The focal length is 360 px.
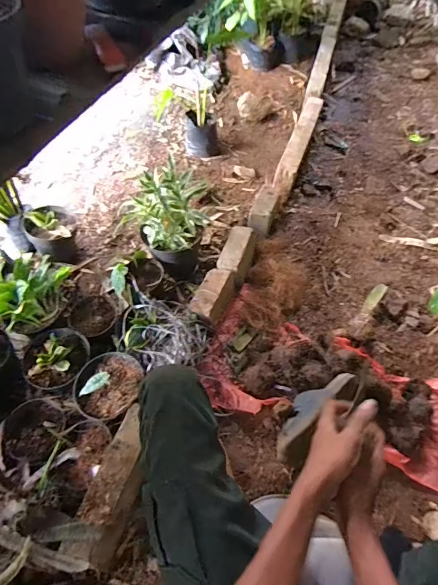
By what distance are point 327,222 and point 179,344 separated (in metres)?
0.85

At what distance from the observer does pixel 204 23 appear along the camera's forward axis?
84.20 inches

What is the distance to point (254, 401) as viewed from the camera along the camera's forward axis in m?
1.00

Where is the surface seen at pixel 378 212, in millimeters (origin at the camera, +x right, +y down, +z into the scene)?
(674, -336, 1523)

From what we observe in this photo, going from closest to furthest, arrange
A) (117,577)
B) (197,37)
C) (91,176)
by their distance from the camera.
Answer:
(117,577), (91,176), (197,37)

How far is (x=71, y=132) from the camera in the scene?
1.86 meters

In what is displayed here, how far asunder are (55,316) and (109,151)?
3.242ft

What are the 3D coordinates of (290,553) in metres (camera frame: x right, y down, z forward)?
(0.080, 0.289, 0.399)

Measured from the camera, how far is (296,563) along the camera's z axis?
39.8cm

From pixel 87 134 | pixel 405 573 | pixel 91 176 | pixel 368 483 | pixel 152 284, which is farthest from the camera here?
pixel 87 134

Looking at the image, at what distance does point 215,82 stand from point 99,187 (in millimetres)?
1037

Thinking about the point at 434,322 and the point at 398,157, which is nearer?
the point at 434,322

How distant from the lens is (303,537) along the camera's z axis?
1.343 ft

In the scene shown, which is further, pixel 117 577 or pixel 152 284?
pixel 152 284

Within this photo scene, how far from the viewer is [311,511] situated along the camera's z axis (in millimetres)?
419

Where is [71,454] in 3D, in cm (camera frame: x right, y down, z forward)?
(-32.7, 35.9, 79.8)

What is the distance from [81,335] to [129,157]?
1.02 metres

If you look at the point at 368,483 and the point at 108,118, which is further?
the point at 108,118

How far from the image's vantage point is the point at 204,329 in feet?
3.44

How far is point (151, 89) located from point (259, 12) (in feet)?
2.39

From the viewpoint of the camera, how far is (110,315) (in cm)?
115.5

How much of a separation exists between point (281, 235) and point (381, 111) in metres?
1.09

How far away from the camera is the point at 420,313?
1216 mm
